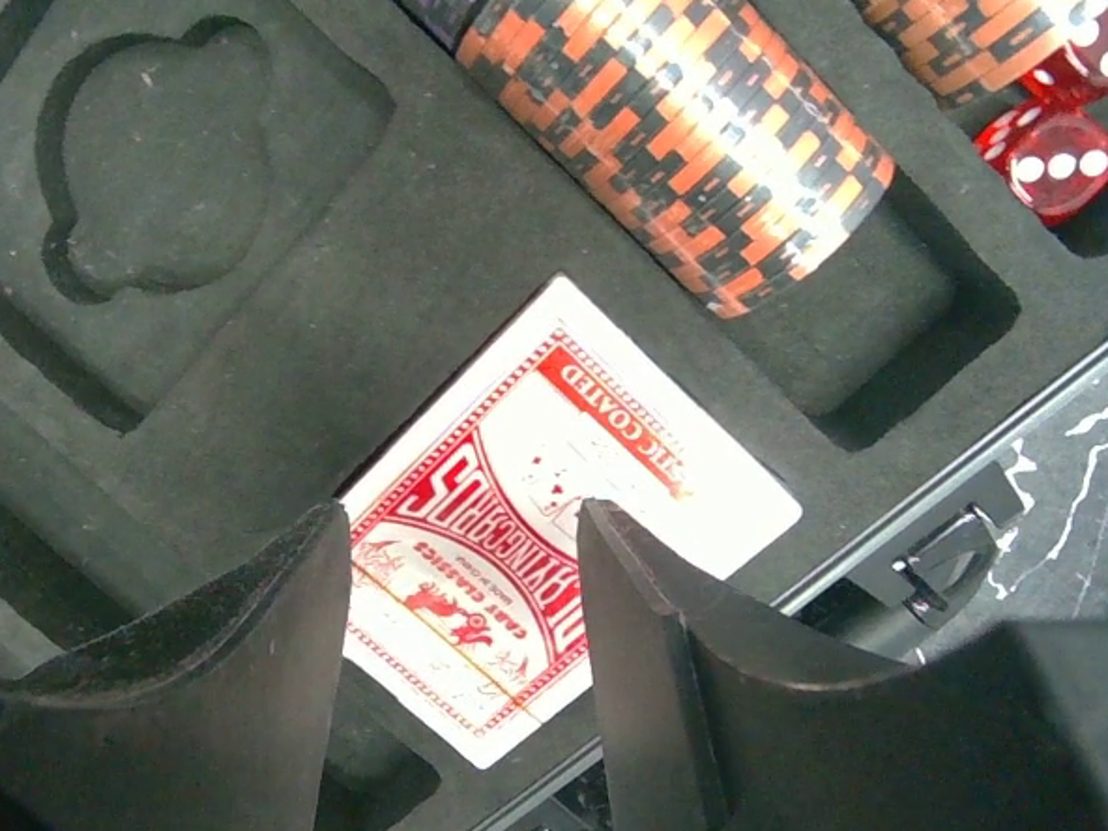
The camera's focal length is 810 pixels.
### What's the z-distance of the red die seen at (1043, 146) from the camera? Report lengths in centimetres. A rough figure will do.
approximately 14 cm

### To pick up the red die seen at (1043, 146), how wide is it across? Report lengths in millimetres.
approximately 21 mm

